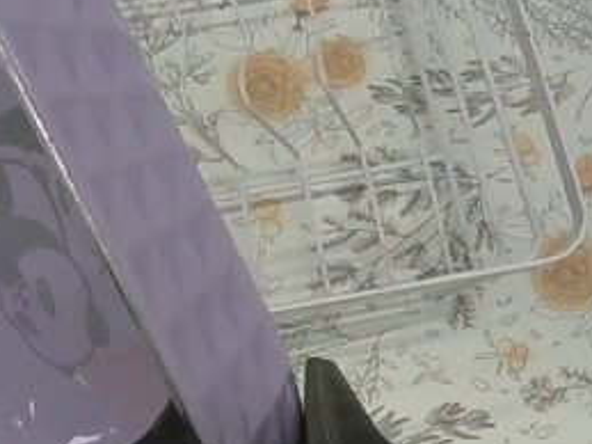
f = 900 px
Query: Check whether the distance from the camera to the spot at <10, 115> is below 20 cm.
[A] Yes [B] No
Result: [A]
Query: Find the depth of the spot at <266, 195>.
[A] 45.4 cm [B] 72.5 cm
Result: [A]
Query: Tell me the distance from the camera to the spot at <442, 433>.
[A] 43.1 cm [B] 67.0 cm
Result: [A]
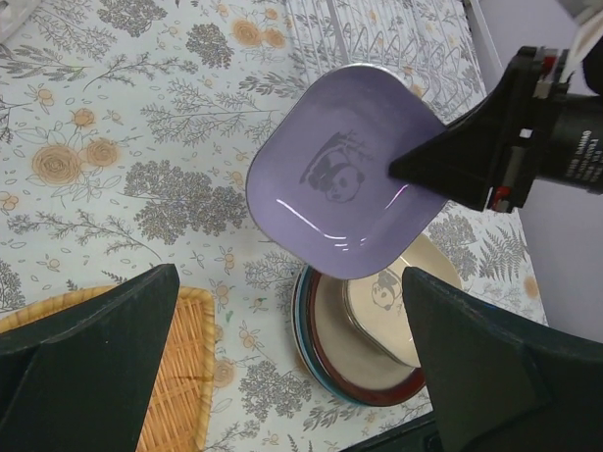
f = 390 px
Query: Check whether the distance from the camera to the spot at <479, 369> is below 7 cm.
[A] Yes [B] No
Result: [B]
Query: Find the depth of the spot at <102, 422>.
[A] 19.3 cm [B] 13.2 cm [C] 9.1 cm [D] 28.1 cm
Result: [C]
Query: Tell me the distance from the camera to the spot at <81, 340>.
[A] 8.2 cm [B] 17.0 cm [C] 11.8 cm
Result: [A]
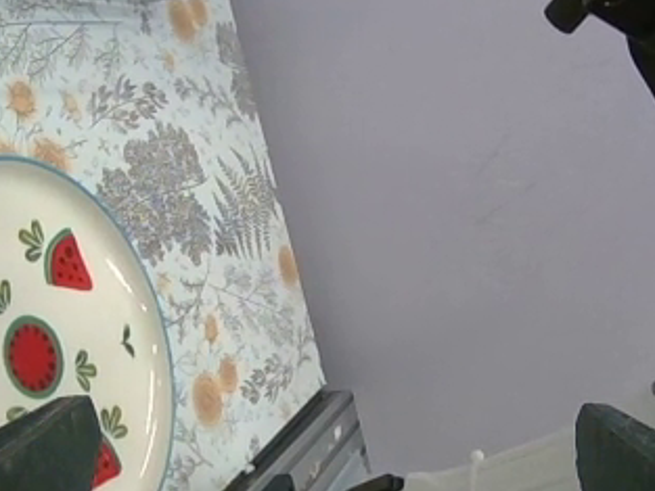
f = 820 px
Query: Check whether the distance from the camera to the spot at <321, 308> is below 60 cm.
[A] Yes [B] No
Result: [B]
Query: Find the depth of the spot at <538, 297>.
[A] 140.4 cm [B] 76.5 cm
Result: [B]
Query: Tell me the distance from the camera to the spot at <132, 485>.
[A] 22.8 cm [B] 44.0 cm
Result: [B]
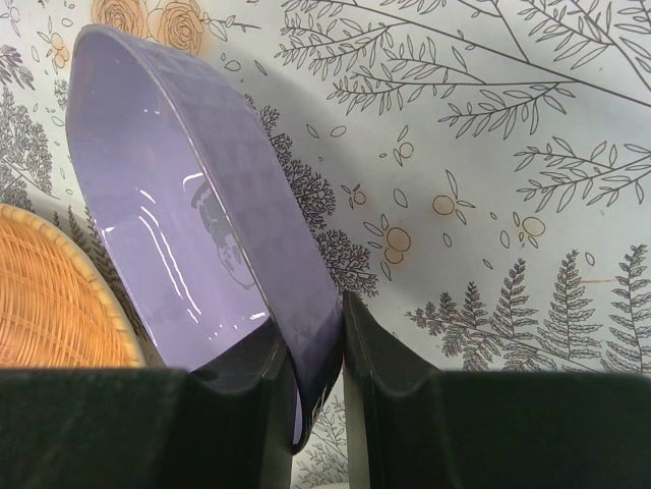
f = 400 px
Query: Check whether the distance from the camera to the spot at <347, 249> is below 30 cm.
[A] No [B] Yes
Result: [B]
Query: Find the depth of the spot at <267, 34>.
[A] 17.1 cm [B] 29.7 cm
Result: [A]
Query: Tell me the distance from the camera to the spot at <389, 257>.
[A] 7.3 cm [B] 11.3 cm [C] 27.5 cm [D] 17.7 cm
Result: [D]
